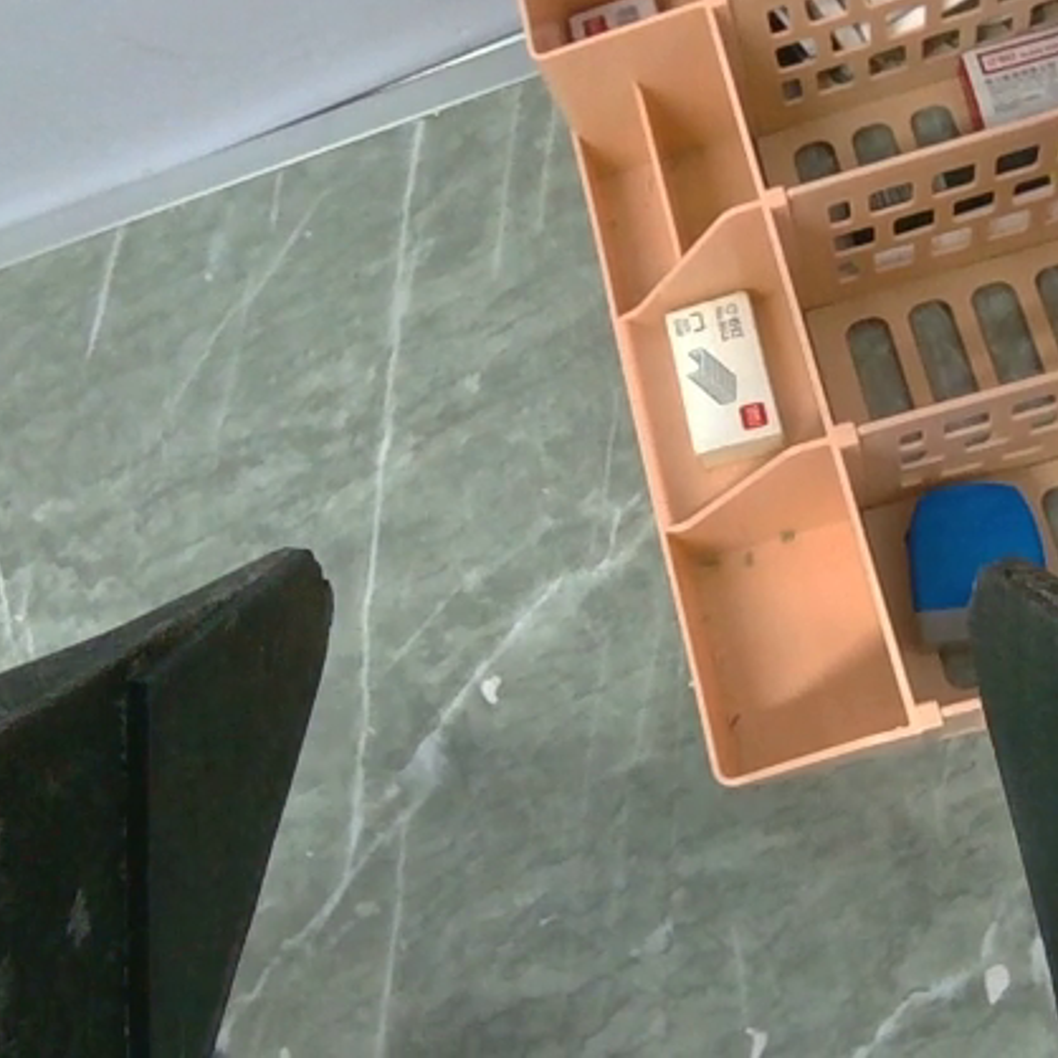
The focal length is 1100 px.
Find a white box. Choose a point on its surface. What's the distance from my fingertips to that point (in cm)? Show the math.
Where the fingertips would meet: pixel (645, 584), depth ≈ 14.9 cm
White box: pixel (732, 411), depth ≈ 36.8 cm
Forward = object depth − fingertip depth = 36.8 − 14.9 = 21.9 cm
Right of the fingertips ≈ 2.1 cm
Down from the fingertips ≈ -3.0 cm
Total distance = √(forward² + right² + down²) = √(21.9² + 2.1² + (-3.0)²) = 22.2 cm
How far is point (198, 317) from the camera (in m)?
0.478
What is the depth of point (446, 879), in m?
0.384
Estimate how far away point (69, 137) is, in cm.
49.1
